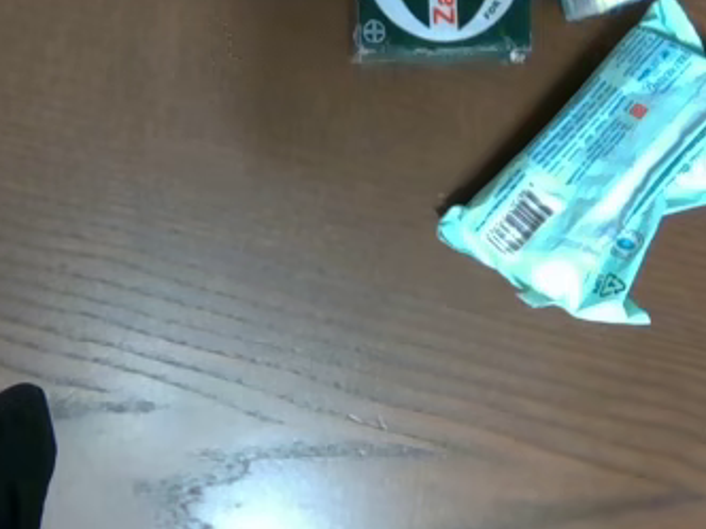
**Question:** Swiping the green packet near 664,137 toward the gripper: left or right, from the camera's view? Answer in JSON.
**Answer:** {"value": "left"}

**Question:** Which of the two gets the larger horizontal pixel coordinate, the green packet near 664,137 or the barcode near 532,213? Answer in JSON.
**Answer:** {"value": "the green packet"}

